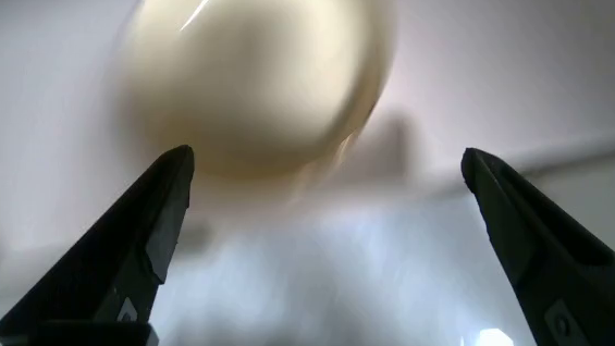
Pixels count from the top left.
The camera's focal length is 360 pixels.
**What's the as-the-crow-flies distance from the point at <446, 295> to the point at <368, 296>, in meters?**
0.118 m

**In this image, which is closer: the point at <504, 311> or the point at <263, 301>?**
the point at <504, 311>

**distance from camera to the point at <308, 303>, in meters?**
0.575 m

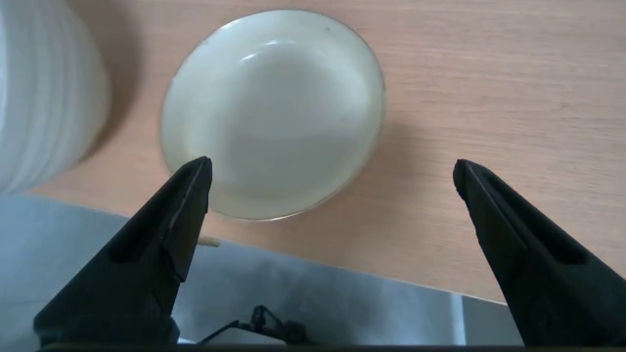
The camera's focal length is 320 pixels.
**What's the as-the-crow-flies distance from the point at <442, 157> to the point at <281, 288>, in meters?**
0.845 m

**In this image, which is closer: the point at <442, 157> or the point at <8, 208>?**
the point at <442, 157>

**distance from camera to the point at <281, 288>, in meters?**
0.944 m

